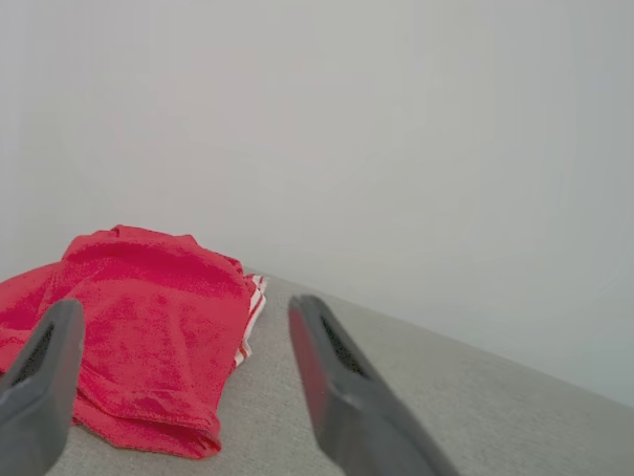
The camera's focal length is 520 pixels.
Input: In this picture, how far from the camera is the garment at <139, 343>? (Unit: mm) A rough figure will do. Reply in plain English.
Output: The garment at <139, 343> lies at roughly 315 millimeters from the camera.
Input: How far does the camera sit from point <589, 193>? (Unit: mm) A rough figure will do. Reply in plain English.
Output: In this image, the depth of point <589, 193> is roughly 659 millimeters.
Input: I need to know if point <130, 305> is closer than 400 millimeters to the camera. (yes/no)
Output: yes
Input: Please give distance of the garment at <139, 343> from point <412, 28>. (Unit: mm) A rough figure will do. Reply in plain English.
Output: The distance from the garment at <139, 343> to point <412, 28> is 487 millimeters.
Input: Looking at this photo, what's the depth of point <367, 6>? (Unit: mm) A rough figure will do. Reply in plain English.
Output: Looking through the camera, point <367, 6> is about 624 millimeters away.
